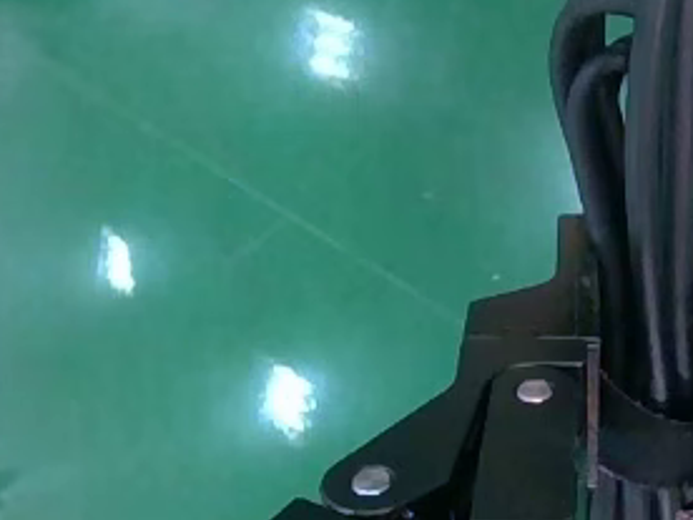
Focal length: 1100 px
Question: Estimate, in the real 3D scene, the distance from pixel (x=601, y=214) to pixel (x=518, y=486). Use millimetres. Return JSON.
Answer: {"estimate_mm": 55}

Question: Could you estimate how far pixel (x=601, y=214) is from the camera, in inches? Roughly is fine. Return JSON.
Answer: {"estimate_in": 6}

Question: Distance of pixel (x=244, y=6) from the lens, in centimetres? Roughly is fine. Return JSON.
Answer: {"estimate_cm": 69}

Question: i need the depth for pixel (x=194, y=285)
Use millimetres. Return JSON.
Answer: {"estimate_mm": 804}

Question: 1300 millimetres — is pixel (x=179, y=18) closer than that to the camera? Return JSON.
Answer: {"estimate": true}

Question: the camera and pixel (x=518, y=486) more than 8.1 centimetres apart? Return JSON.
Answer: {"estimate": true}

